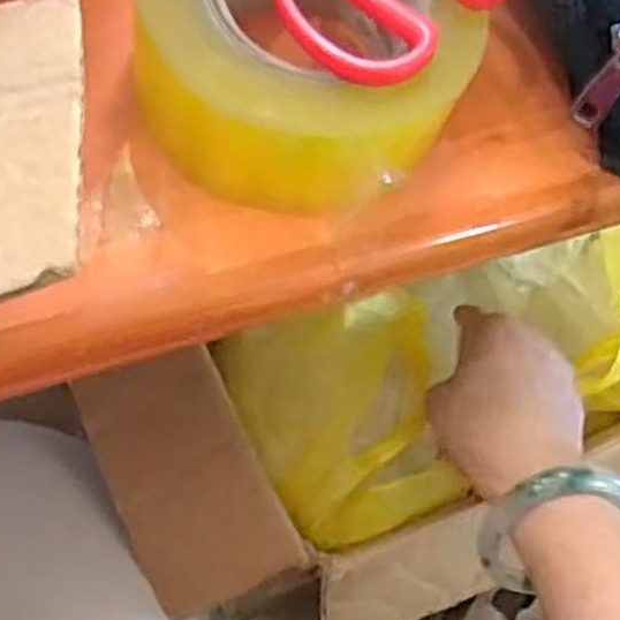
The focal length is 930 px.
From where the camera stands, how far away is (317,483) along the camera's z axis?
0.483m

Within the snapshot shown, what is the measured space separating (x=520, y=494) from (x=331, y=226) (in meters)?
0.146

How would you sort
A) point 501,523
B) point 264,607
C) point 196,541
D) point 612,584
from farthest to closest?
point 264,607 > point 196,541 > point 501,523 > point 612,584

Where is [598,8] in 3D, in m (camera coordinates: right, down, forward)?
(0.103, -0.109, 0.341)

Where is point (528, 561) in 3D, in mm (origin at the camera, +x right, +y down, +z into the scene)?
(89, 104, 389)

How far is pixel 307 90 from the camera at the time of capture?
305 mm

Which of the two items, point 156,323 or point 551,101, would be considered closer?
point 156,323

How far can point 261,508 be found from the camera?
1.485 ft

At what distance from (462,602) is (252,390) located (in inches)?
6.79

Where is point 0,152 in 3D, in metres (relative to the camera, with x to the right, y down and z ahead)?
(-0.083, -0.042, 0.242)

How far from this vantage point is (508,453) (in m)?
0.408

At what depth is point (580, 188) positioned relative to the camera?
38.2cm

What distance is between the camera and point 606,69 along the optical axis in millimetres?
350

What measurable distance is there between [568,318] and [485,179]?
23.8cm

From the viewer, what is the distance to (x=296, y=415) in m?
0.483

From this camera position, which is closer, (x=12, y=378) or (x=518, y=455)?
(x=12, y=378)

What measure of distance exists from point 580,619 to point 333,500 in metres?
0.152

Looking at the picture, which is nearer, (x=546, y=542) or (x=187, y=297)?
(x=187, y=297)

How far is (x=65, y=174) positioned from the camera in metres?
0.232

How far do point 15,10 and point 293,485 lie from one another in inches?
11.64

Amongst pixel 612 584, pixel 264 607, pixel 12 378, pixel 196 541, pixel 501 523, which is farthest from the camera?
pixel 264 607

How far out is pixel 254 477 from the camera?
1.494 ft

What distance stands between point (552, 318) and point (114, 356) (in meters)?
0.346
